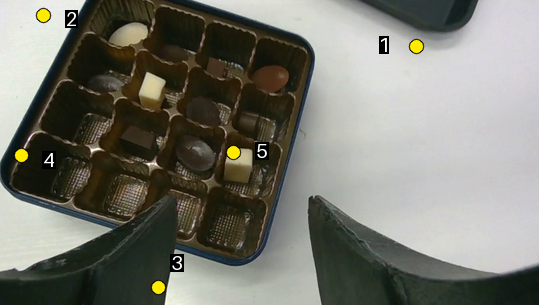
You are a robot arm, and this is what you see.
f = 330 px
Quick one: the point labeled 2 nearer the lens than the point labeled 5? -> No.
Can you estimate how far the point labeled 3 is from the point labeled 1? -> A straight line from the point labeled 1 to the point labeled 3 would be 34.9 centimeters long.
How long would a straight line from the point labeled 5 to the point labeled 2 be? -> A straight line from the point labeled 5 to the point labeled 2 would be 23.1 centimeters long.
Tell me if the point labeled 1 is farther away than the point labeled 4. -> Yes.
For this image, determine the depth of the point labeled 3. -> In camera coordinates, the point labeled 3 has a depth of 11.0 centimeters.
